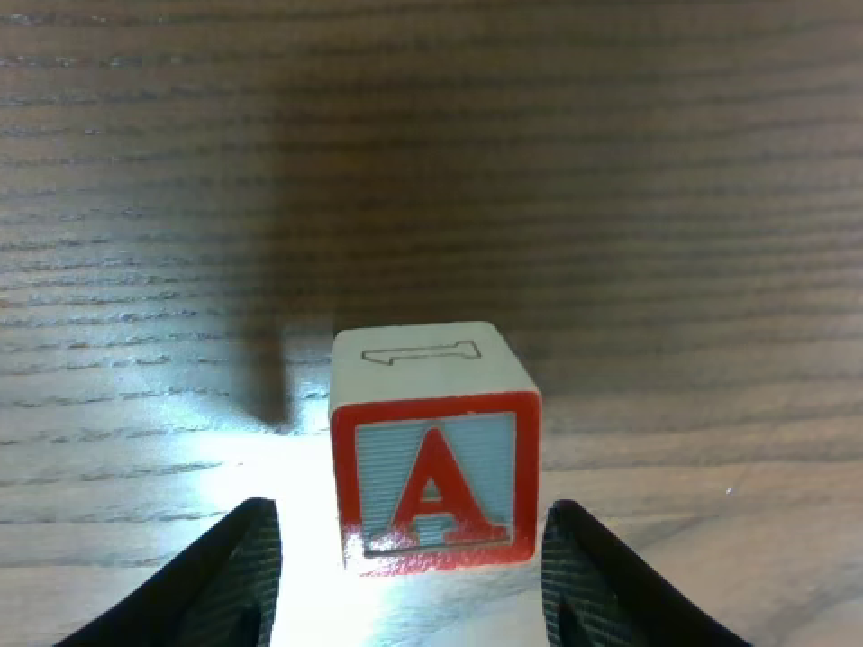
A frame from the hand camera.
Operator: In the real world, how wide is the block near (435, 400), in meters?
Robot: Around 0.028 meters across.
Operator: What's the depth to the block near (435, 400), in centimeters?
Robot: I'd estimate 8.0 centimeters.
